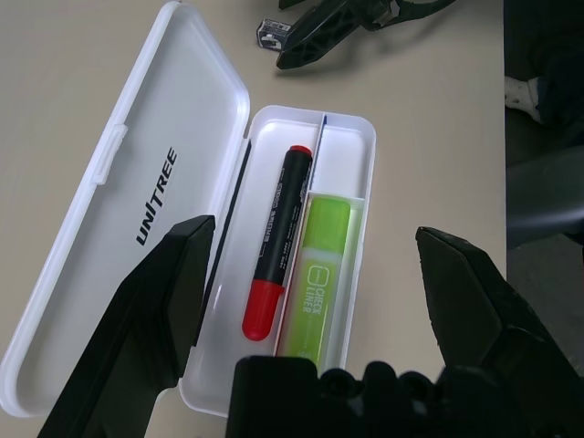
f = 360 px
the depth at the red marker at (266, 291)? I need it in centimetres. 20.1 cm
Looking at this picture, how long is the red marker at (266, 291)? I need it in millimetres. 122 mm
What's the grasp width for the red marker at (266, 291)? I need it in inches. 0.7 in
